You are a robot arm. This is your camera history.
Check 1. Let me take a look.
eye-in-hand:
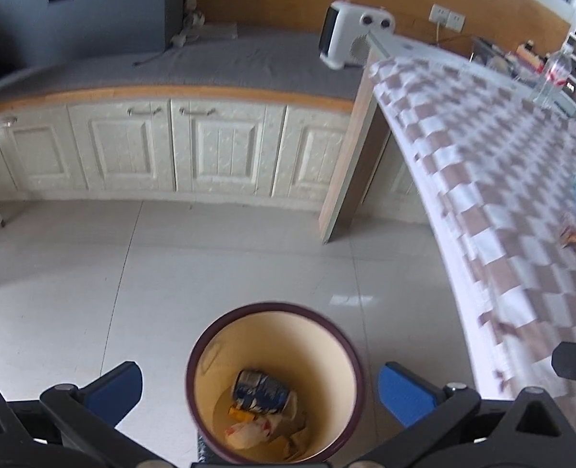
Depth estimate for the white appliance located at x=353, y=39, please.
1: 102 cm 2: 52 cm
1: 102 cm
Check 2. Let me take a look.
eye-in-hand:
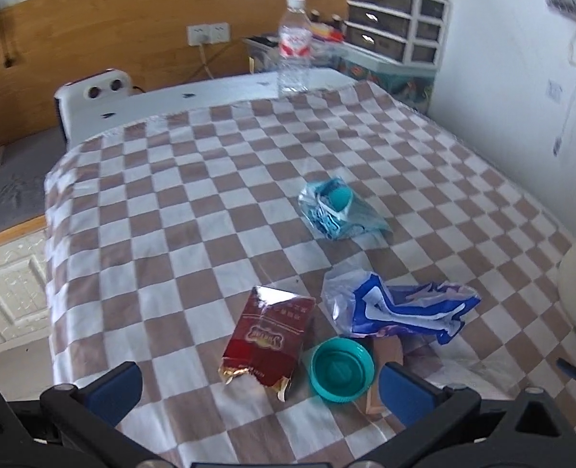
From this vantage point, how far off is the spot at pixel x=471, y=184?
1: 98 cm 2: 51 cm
2: 51 cm
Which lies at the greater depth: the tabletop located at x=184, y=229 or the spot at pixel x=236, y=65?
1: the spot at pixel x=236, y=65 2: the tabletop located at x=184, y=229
1: the spot at pixel x=236, y=65
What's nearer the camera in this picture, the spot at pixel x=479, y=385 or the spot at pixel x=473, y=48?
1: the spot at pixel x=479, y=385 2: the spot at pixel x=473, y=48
1: the spot at pixel x=479, y=385
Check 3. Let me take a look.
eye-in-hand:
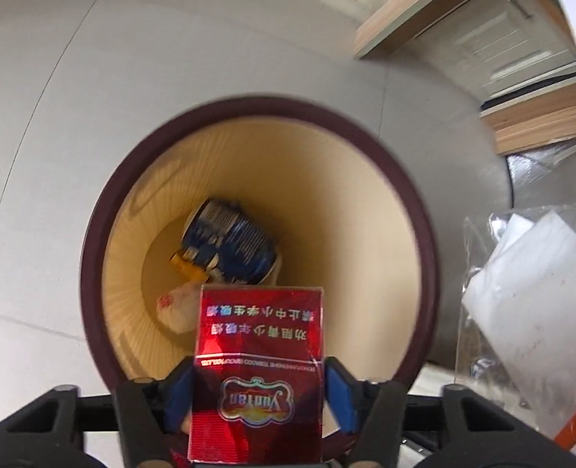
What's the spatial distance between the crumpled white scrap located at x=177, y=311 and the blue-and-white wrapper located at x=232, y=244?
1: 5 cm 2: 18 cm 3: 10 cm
3: 10 cm
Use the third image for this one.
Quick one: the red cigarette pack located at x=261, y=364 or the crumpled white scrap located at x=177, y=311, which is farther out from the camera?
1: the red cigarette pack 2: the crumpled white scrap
2: the crumpled white scrap
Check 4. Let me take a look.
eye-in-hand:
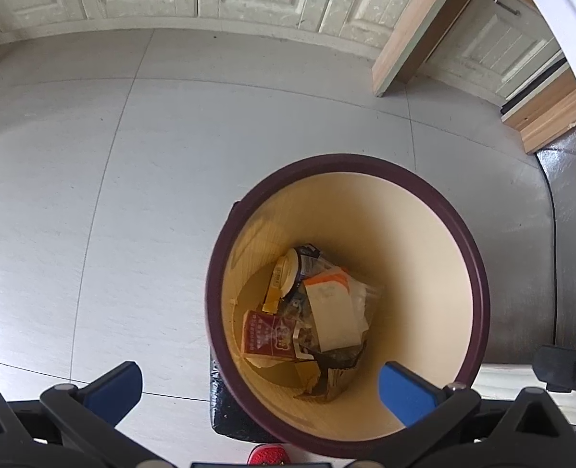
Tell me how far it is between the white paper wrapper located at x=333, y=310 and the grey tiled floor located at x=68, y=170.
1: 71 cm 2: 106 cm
1: 71 cm
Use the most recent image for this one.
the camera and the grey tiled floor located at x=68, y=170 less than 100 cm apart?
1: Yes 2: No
1: Yes
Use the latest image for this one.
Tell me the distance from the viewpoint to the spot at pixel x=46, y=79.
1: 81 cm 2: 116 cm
1: 81 cm
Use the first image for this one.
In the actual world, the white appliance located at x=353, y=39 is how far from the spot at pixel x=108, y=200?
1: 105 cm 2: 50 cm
1: 105 cm
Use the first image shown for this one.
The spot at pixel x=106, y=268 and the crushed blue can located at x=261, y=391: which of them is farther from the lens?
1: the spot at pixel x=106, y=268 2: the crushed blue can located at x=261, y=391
1: the spot at pixel x=106, y=268
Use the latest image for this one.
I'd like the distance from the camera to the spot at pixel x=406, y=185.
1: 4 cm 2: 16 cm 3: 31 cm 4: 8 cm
3: 31 cm
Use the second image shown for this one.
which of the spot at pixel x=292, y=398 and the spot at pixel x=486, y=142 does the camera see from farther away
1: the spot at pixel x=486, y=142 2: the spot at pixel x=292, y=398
1: the spot at pixel x=486, y=142
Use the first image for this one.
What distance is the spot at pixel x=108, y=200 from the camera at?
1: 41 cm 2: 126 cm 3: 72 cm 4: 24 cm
2: 126 cm
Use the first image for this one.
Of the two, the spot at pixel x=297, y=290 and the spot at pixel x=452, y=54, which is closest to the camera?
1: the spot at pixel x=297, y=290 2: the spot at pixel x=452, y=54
2: the spot at pixel x=452, y=54
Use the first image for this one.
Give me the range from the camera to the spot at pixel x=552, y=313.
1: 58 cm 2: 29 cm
2: 29 cm
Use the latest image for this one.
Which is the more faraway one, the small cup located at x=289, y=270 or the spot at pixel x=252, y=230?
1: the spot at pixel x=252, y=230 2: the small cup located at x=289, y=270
2: the small cup located at x=289, y=270
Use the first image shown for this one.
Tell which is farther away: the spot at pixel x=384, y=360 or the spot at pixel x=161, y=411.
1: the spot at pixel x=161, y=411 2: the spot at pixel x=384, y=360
2: the spot at pixel x=384, y=360
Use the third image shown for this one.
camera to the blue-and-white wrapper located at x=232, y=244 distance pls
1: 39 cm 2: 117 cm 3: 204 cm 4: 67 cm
1: 39 cm
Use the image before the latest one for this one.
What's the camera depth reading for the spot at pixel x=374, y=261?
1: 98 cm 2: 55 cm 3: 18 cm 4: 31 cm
4: 31 cm
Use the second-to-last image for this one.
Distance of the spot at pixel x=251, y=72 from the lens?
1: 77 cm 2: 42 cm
1: 77 cm
